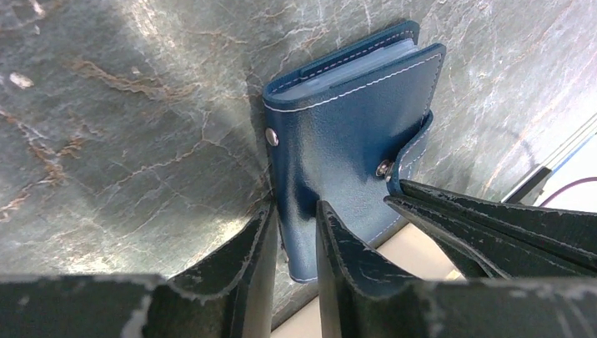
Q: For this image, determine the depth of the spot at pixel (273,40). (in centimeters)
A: 10.8
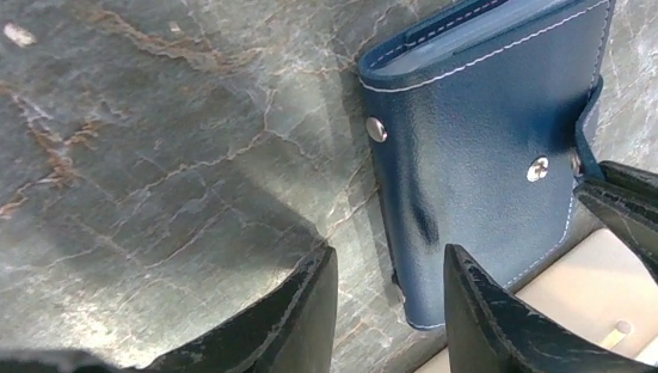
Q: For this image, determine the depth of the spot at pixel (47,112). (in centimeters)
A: 9.3
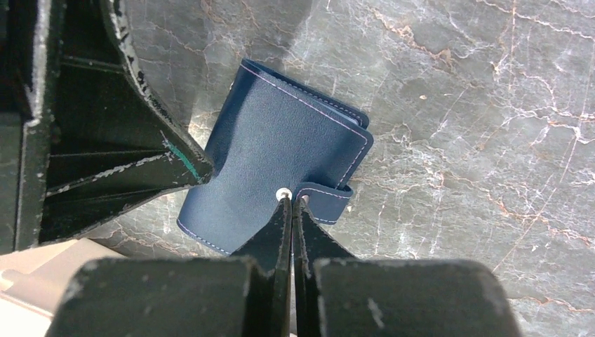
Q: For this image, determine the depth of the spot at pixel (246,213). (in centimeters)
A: 17.1
